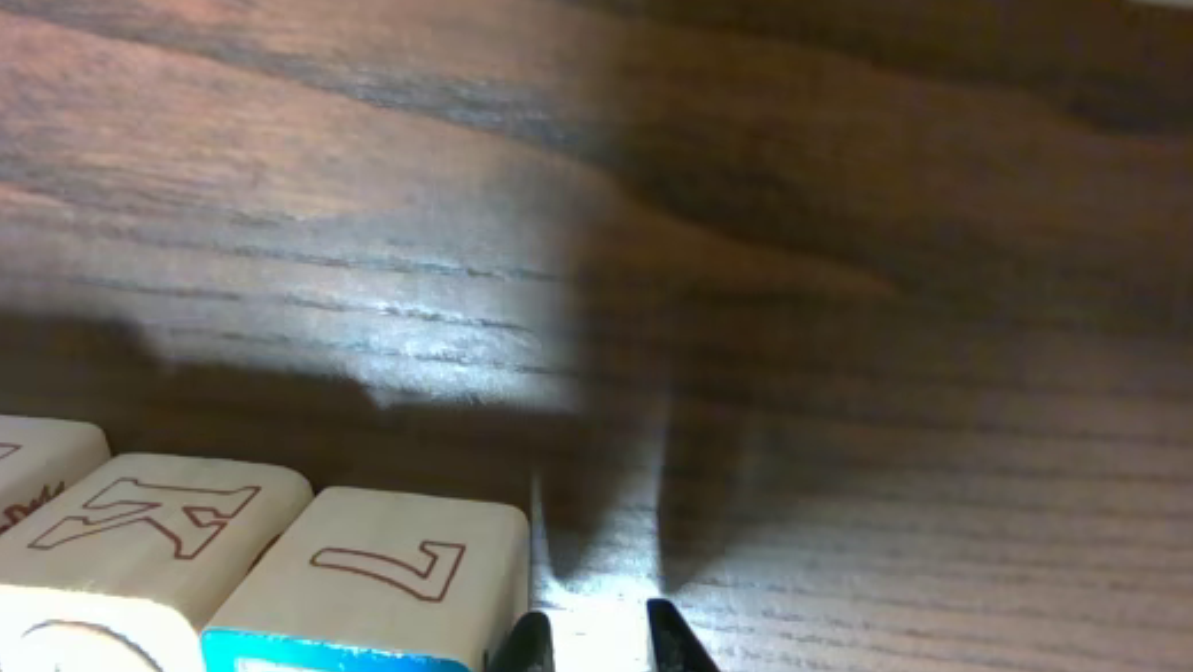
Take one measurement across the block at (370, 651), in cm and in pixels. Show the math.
Actual span ≈ 3.0 cm
Edge pixels: (205, 648), (487, 654)
Span in the image = √((487 - 205)² + (654 - 648)²) = 282 px
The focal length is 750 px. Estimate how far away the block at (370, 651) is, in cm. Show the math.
Depth = focal length × actual span / span in the image = 750 × 3.0 / 282 = 8.0 cm
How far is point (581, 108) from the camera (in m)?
0.082
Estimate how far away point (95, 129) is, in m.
0.089
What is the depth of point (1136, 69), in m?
0.074
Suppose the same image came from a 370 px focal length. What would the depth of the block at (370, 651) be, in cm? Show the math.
Depth = focal length × actual span / span in the image = 370 × 3.0 / 282 = 3.9 cm
